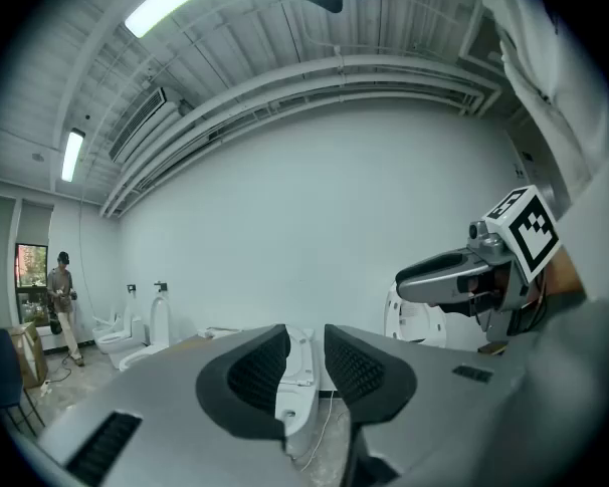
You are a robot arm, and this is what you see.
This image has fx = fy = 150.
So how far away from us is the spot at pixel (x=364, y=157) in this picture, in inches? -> That's 42.4 inches.
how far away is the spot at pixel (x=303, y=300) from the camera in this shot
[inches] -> Close to 41.1 inches.
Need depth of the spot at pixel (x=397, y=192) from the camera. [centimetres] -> Roughly 99.6 centimetres.
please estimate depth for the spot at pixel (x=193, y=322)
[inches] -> The camera is 48.8 inches from the spot at pixel (x=193, y=322).
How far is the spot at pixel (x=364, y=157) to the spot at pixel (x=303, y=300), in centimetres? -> I get 120.3 centimetres.
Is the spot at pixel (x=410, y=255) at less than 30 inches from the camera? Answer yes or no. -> No
